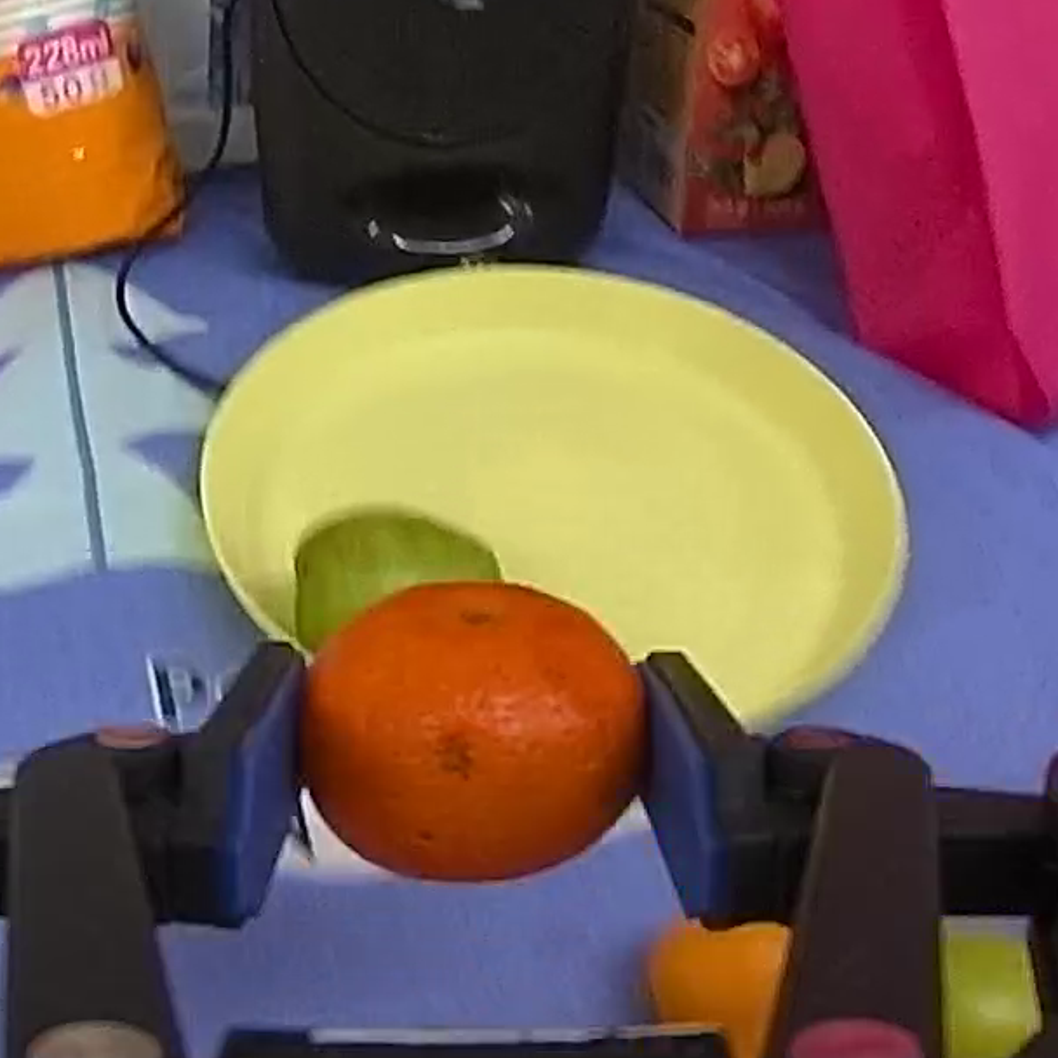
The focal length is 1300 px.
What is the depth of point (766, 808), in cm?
10.5
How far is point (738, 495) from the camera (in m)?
0.361
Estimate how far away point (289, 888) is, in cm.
24.1
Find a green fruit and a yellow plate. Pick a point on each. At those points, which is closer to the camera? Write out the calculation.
Green fruit: pixel (368, 554), depth ≈ 28.6 cm
Yellow plate: pixel (648, 460), depth ≈ 37.1 cm
Comparison: 28.6 < 37.1
Closer: green fruit
